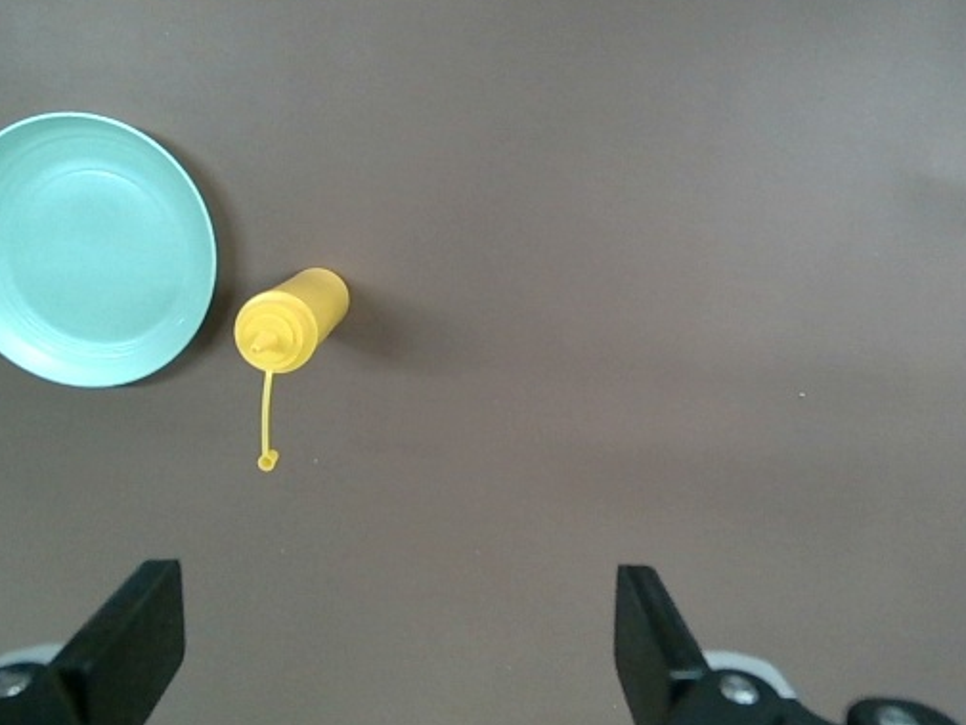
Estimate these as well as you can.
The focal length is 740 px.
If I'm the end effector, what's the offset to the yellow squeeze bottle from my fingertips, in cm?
left by 8.1, then up by 2.3, then forward by 24.6

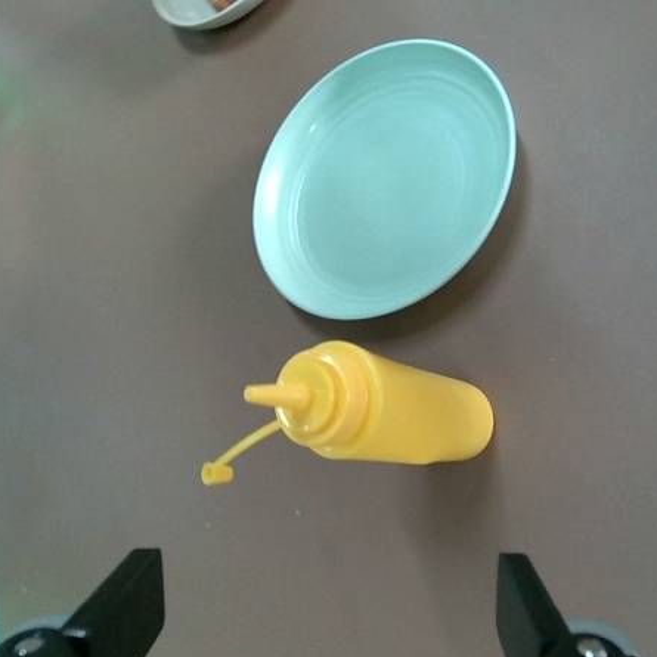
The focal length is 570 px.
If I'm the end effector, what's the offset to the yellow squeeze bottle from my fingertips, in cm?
right by 0.5, then up by 3.7, then forward by 4.5

